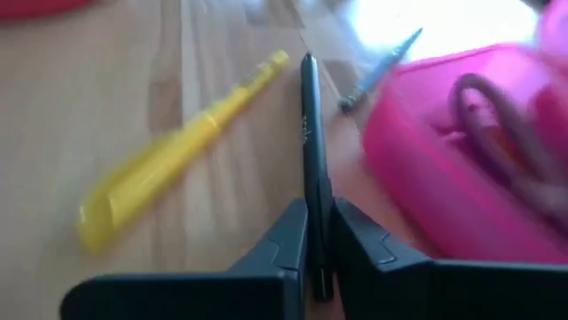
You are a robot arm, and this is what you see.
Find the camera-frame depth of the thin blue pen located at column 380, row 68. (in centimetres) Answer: The depth is 20.4 cm.
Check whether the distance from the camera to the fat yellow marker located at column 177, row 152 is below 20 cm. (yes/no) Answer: yes
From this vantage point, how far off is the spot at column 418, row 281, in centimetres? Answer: Its depth is about 4.2 cm.
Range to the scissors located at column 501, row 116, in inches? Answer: It's roughly 5.3 in from the lens.
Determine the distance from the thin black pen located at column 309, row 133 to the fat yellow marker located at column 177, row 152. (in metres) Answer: Looks like 0.057 m.
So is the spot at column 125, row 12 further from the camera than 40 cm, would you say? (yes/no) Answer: no
